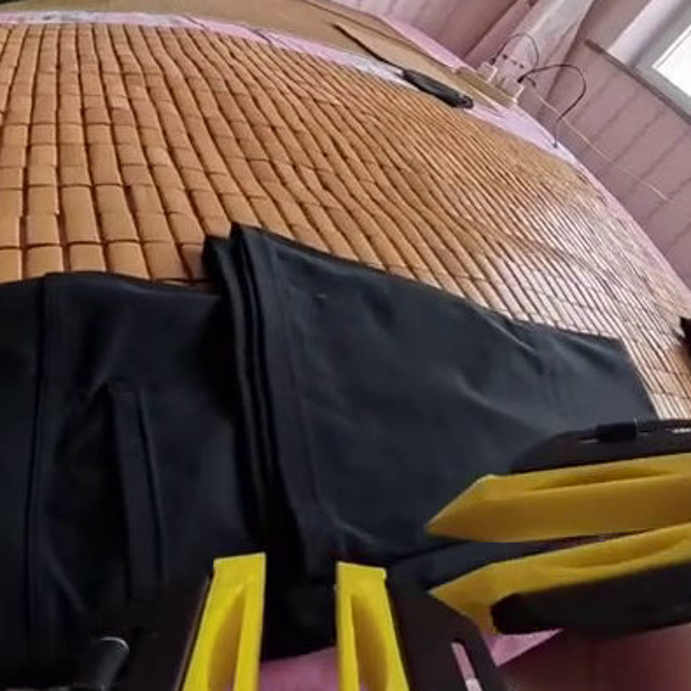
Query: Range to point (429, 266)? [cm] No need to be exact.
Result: roughly 51 cm
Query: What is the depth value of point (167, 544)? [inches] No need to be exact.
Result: roughly 7 in
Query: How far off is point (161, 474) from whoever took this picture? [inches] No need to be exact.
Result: roughly 8 in
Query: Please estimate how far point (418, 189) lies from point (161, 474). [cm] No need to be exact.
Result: roughly 55 cm
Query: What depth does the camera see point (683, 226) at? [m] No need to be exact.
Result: roughly 1.71 m
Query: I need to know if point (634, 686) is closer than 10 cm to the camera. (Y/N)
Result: N
